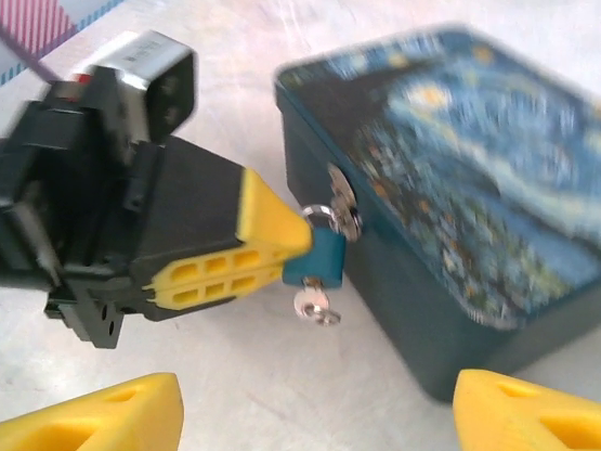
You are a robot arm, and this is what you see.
### How far does the camera sit from the surface at <378, 438> in cm?
20.6 cm or so.

### Along the viewing direction, how far away is the surface at <93, 404> in cm?
Around 7.6 cm.

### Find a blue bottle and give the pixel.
I don't see the blue bottle anywhere in the frame.

